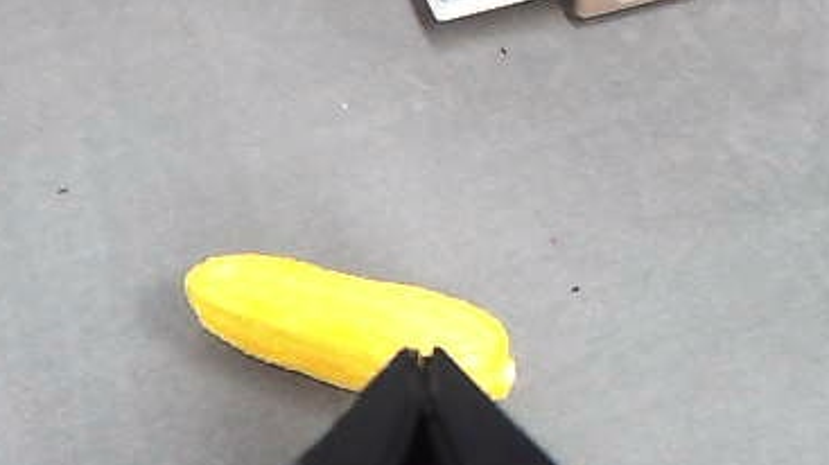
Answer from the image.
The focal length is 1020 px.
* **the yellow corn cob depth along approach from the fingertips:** 23.0 cm
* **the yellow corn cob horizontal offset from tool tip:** left by 3.5 cm
